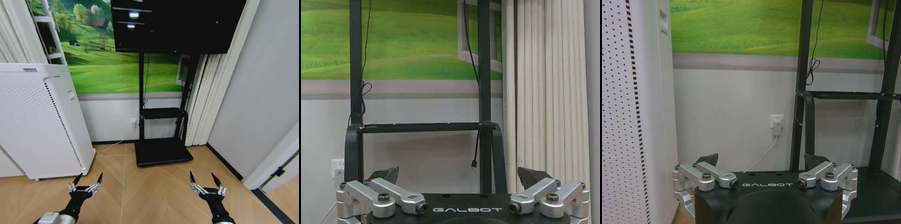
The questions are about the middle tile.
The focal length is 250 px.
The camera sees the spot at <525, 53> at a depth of 1.052 meters.
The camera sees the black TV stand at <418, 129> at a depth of 0.814 meters.
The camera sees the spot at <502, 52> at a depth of 1.116 meters.
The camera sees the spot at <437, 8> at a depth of 1.123 meters.
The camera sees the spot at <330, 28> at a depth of 1.048 meters.
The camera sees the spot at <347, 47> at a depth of 1.061 meters.
